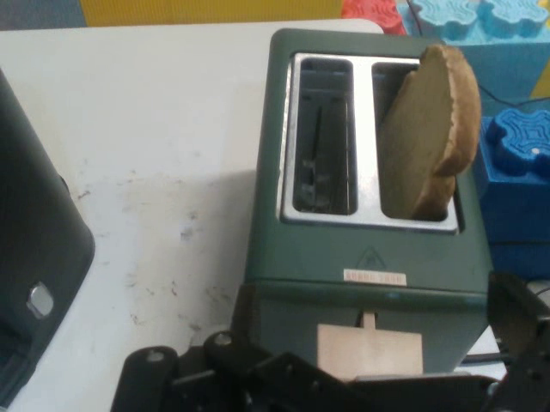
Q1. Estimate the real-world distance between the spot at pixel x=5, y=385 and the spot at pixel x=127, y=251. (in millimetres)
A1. Roughly 134mm in a straight line.

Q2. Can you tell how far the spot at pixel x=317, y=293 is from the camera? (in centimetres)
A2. It's about 25.2cm away.

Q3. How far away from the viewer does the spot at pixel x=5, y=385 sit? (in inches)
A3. Somewhere near 14.0in.

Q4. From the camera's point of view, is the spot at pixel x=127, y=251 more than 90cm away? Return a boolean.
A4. False

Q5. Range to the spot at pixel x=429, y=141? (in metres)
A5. Roughly 0.282m.

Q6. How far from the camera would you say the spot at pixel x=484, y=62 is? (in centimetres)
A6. Estimated at 109.1cm.

